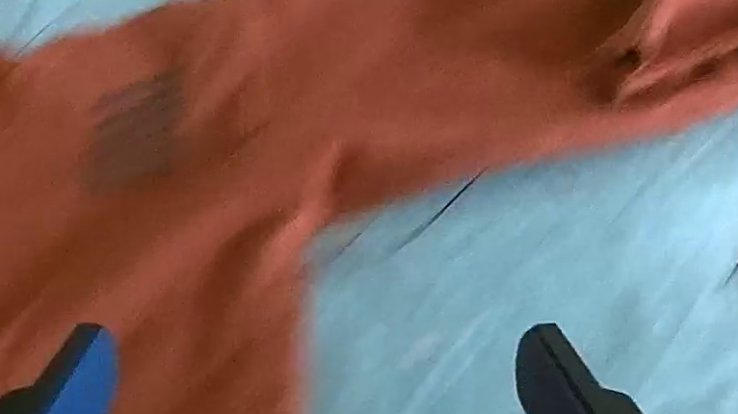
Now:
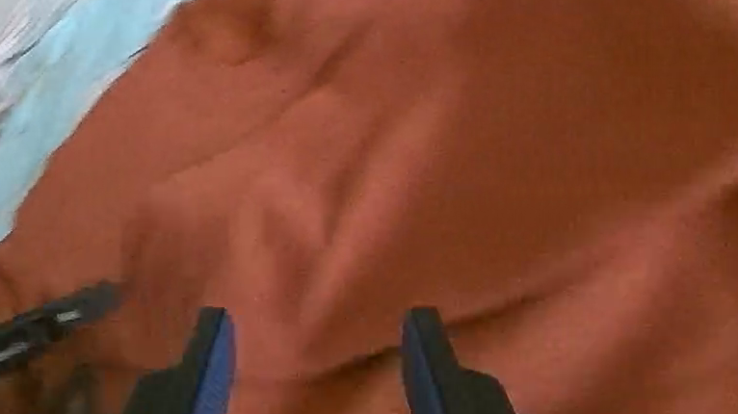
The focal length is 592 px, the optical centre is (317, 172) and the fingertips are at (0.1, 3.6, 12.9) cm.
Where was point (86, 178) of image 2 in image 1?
out of view
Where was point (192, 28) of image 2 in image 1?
out of view
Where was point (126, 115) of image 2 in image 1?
out of view
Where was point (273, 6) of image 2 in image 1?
[9, 79]
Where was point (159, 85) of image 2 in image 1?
out of view
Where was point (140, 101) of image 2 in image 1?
out of view
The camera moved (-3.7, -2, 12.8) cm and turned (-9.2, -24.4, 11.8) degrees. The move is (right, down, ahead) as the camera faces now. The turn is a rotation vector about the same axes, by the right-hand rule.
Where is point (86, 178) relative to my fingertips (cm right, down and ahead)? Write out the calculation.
Same point in image 1: out of view, so can't triangulate
Estimated depth: about 35.1 cm
Right of the camera: about -14.5 cm
Down from the camera: about 0.4 cm
From the fingertips = (right, down, depth) - fingertips = (-14.5, 0.4, 35.1) - (0.1, 3.6, 12.9) = (-14.6, -3.2, 22.2) cm
Would closing now pinch that exact spot? no
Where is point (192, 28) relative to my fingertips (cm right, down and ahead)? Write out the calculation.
Same point in image 1: out of view, so can't triangulate
Estimated depth: about 34.6 cm
Right of the camera: about -7.6 cm
Down from the camera: about -8.8 cm
From the fingertips = (right, down, depth) - fingertips = (-7.6, -8.8, 34.6) - (0.1, 3.6, 12.9) = (-7.7, -12.4, 21.7) cm
Would closing now pinch that exact spot? no
